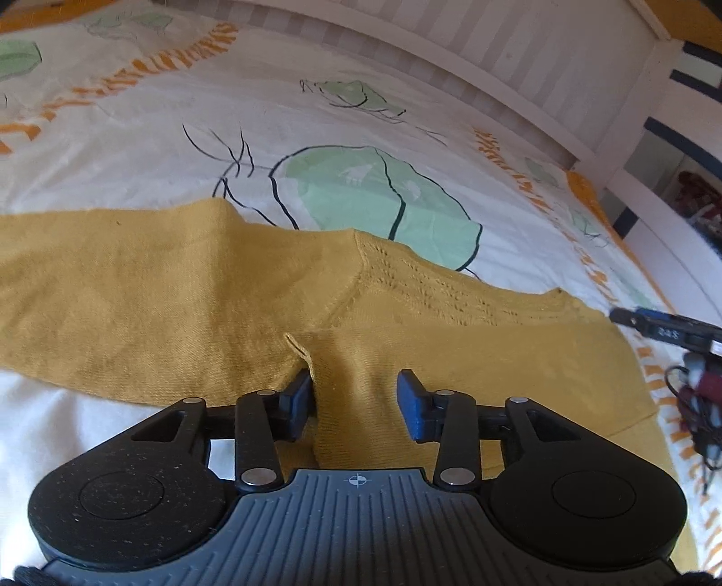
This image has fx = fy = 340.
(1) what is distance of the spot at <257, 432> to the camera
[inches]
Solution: 3.0 in
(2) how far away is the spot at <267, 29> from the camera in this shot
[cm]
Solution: 68.4 cm
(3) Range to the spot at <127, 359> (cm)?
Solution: 11.4 cm
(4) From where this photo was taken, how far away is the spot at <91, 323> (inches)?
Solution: 4.5 in
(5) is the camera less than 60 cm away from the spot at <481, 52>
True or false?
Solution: false
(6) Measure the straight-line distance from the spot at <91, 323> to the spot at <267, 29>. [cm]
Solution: 96.5 cm
